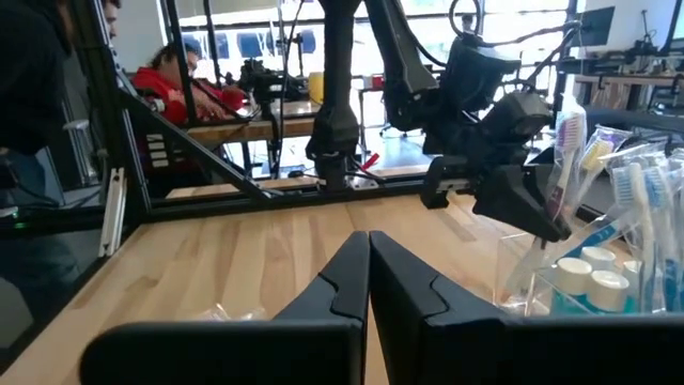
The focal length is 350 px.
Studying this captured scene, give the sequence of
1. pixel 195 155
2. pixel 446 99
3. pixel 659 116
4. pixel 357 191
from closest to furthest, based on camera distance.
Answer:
pixel 446 99 → pixel 195 155 → pixel 357 191 → pixel 659 116

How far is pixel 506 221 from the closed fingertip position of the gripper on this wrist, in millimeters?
261

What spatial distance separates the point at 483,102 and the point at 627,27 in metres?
4.036

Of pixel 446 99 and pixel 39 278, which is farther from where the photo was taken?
pixel 39 278

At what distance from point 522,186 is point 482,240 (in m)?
0.195

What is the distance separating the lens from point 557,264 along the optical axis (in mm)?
270

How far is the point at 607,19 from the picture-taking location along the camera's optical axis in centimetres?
331.8

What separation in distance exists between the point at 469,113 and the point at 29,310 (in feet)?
1.832

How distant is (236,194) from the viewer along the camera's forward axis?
68.1 cm

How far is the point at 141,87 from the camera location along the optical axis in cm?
154.8

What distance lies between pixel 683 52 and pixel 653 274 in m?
3.777

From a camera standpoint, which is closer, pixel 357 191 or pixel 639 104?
pixel 357 191

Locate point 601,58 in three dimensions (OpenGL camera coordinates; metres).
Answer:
(2.509, 1.257, -3.298)

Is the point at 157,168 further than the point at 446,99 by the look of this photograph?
Yes

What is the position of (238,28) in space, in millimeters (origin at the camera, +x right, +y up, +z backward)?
(-1109, 1755, -3771)

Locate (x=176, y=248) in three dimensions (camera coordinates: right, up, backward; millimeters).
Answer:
(-250, -91, -528)

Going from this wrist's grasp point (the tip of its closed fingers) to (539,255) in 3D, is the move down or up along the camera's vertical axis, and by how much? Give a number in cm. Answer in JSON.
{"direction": "down", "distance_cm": 4.0}

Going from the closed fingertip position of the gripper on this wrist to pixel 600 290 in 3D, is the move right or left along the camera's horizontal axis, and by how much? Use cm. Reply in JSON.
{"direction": "right", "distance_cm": 17.5}

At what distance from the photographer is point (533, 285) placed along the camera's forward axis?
308mm

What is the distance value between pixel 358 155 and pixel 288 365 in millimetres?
712

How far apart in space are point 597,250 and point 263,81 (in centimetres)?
162.2

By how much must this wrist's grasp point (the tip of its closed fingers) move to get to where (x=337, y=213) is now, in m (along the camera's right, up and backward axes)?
(-0.016, -0.024, -0.511)

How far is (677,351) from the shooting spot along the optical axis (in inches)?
1.38

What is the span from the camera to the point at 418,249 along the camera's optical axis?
1.596ft

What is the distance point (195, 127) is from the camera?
1.629m

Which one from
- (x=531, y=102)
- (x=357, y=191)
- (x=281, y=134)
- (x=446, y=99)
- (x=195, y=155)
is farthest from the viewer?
(x=281, y=134)

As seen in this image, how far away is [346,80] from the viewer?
1.953 feet
